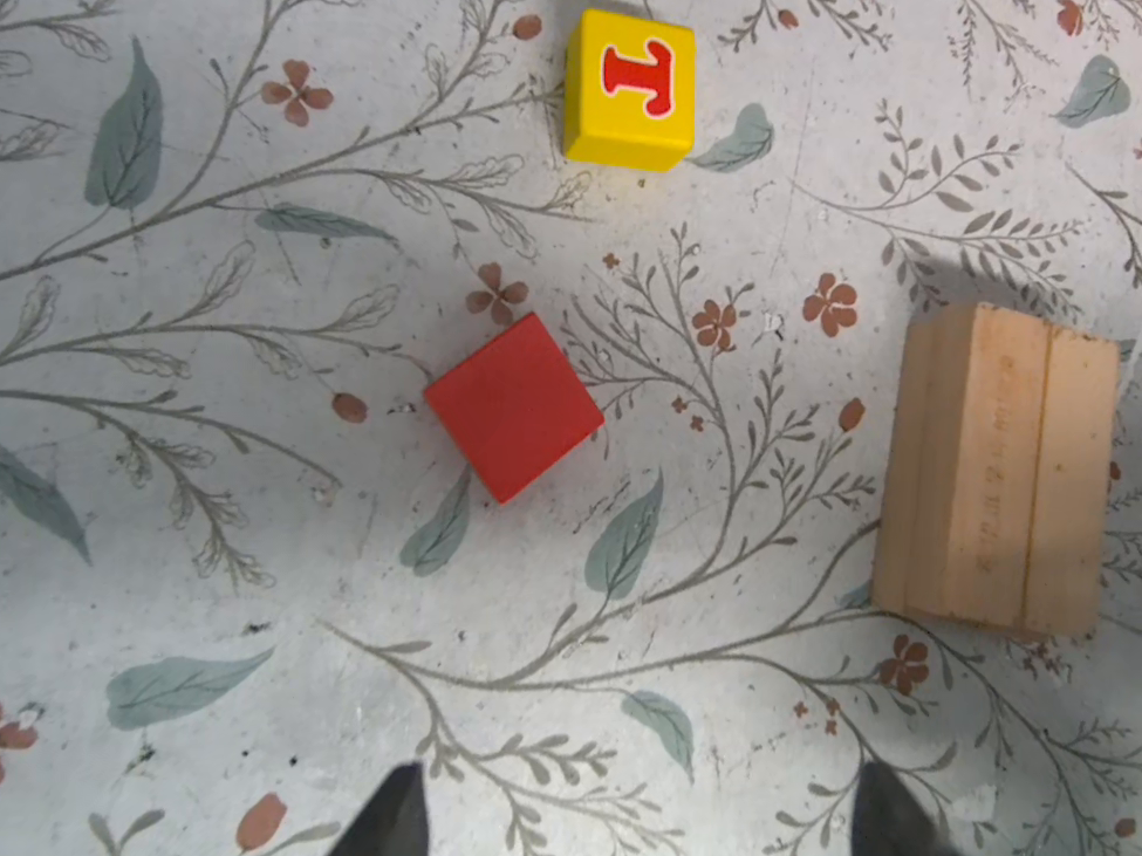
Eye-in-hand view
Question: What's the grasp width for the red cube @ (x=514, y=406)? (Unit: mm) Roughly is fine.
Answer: 30 mm.

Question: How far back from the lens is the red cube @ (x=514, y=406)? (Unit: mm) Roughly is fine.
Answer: 179 mm.

